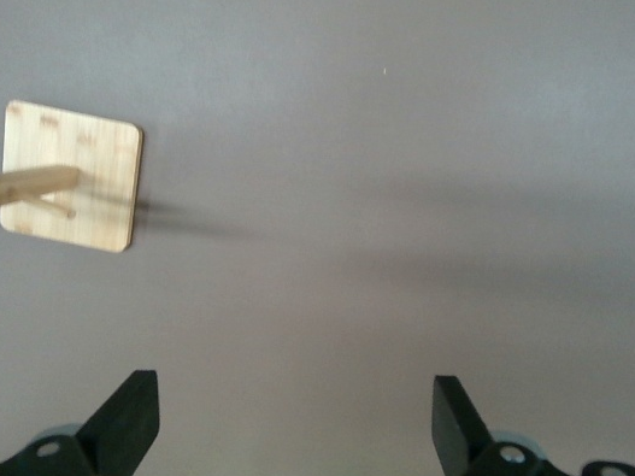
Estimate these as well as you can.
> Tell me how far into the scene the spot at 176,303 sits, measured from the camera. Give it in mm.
about 616 mm
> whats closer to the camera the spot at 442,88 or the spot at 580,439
the spot at 442,88
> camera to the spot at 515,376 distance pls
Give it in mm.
about 629 mm
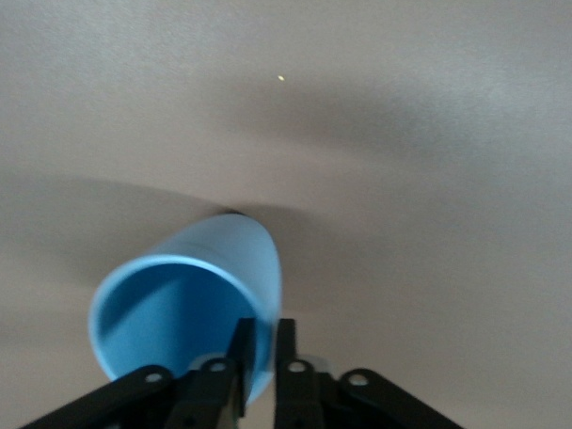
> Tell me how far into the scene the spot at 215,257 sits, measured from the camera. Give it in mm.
about 150 mm
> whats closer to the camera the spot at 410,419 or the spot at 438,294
the spot at 410,419
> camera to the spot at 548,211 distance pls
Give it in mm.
about 265 mm
